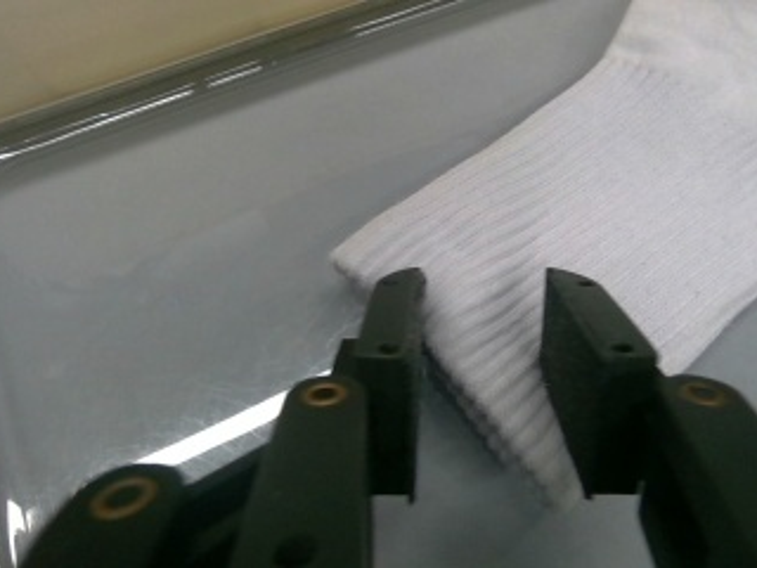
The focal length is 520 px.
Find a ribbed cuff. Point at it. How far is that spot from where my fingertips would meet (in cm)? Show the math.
Where the fingertips would meet: at (475, 318), depth ≈ 11.4 cm
Ribbed cuff: at (639, 223), depth ≈ 12.5 cm
Ahead = object depth - fingertip depth = 12.5 - 11.4 = 1.1 cm
Right of the fingertips ≈ 4.1 cm
Down from the fingertips ≈ -2.2 cm
Distance = √(ahead² + right² + down²) = √(1.1² + 4.1² + (-2.2)²) = 4.8 cm
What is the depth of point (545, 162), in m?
0.125
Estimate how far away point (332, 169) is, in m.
0.138
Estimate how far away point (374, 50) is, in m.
0.153
